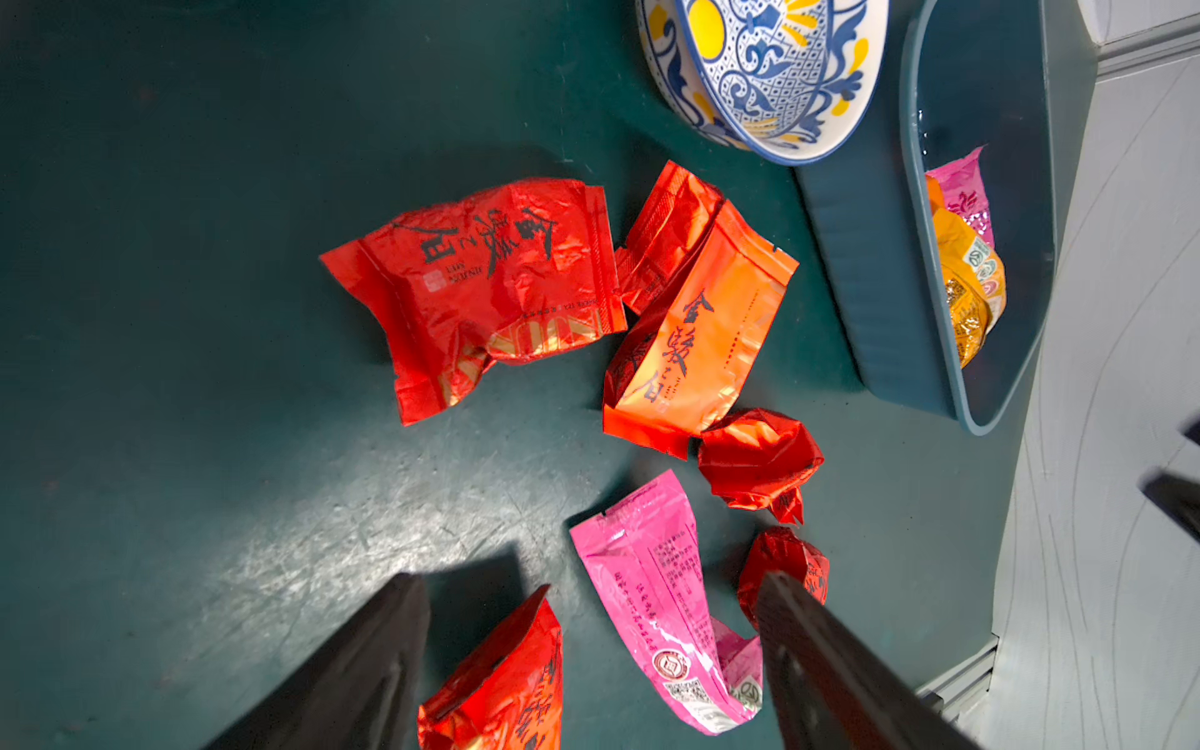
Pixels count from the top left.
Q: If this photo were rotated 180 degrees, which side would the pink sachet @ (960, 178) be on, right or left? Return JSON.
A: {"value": "left"}
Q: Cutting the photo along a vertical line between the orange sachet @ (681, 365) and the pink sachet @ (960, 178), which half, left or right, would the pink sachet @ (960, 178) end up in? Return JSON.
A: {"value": "right"}
